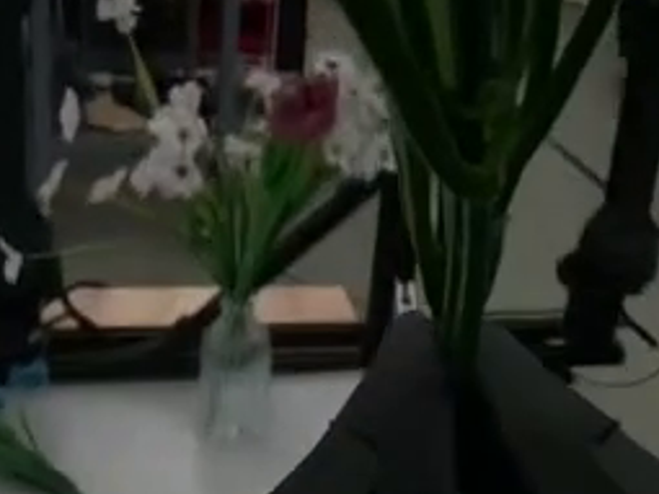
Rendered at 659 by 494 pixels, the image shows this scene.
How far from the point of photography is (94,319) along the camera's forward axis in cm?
87.8

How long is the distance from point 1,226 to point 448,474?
0.722 meters

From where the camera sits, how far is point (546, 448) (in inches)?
2.78

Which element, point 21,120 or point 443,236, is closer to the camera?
point 443,236

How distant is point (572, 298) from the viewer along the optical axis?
3.032 feet

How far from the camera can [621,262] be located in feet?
2.812

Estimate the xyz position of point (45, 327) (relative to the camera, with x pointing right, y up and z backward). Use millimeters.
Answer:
(-280, -79, -851)

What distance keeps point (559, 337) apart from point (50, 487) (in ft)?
1.814

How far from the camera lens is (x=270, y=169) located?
0.637 metres

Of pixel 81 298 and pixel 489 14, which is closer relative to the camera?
pixel 489 14

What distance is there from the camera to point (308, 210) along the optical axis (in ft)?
2.360

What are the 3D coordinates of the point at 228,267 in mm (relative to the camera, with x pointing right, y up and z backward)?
(-83, -17, -711)

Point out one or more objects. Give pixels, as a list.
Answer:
- glass vase (236, 376)

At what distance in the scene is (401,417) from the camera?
7.7 centimetres

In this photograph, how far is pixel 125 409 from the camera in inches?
30.97

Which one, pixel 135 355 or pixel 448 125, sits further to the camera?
pixel 135 355

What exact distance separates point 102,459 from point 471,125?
0.696 meters
